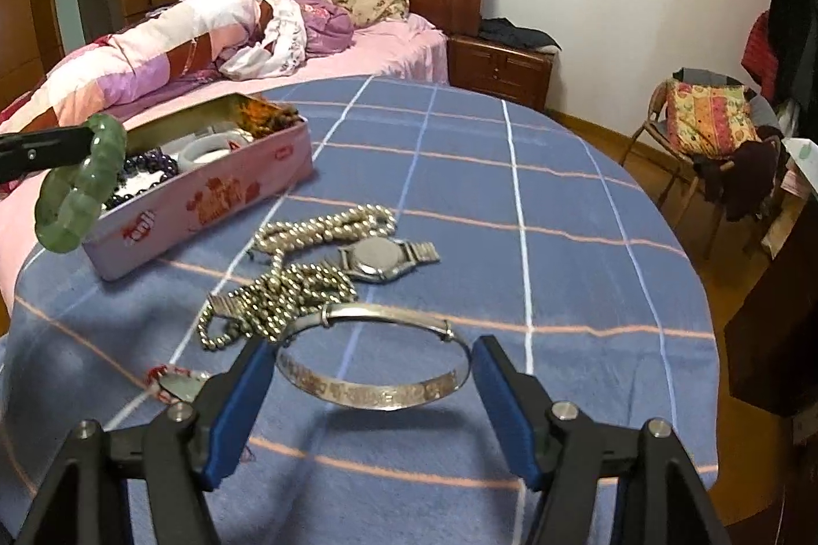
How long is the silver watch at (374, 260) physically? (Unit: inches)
2.4 inches.
